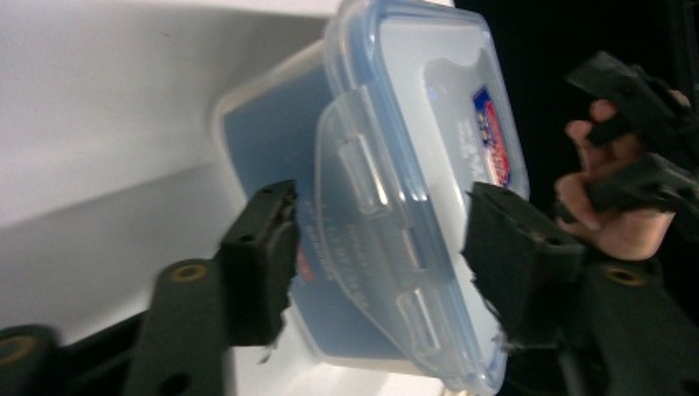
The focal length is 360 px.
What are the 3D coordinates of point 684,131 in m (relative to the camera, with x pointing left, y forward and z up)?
(-0.228, 0.240, 0.045)

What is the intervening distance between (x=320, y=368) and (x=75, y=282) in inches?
3.77

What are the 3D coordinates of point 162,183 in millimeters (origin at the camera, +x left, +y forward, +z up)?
(55, 106, 4)

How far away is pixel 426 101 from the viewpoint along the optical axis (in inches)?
3.68

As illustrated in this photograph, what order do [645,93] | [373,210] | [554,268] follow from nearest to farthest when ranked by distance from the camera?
1. [554,268]
2. [373,210]
3. [645,93]

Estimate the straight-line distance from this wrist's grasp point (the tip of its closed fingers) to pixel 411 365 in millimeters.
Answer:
48

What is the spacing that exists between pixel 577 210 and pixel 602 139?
57 mm

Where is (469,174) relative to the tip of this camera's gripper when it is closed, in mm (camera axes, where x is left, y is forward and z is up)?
(-28, 1, 14)

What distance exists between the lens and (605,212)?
28.2 cm

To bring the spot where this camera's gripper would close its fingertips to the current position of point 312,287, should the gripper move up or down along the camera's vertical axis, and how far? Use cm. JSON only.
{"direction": "down", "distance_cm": 2.4}

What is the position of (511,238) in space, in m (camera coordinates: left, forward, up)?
(-0.035, 0.075, -0.009)

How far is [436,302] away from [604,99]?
24.7 centimetres

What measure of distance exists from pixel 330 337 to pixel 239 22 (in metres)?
0.130

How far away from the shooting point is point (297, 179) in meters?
0.095

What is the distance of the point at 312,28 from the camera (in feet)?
0.629

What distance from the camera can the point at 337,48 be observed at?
0.081 m

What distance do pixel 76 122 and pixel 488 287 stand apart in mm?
110

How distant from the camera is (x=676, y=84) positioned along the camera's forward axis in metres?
0.791

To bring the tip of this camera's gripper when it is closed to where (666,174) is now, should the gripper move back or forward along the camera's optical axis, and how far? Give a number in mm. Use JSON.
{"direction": "forward", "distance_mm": 76}

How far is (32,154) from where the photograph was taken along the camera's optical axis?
8.2 cm

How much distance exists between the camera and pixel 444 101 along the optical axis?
0.105 metres

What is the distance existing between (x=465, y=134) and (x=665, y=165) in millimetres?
139

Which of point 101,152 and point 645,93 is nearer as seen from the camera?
point 101,152

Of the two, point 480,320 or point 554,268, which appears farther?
point 480,320

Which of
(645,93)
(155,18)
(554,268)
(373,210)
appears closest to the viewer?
(554,268)

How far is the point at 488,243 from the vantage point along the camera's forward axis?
0.083 metres

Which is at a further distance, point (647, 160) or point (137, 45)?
point (647, 160)
